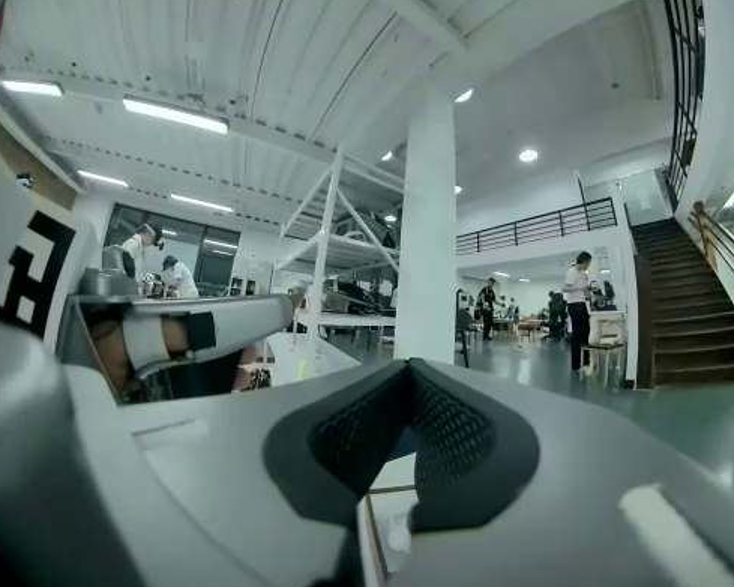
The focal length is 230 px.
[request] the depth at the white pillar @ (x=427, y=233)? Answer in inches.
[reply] The camera is 45.2 in from the white pillar @ (x=427, y=233).
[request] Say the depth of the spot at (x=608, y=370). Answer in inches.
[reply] It's 59.7 in away.
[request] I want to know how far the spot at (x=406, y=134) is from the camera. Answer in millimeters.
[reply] The depth is 1666 mm.
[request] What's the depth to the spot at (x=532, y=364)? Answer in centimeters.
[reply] About 273.7 cm from the camera.
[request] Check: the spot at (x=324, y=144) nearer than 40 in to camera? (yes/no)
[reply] no
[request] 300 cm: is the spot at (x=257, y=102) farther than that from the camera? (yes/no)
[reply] no
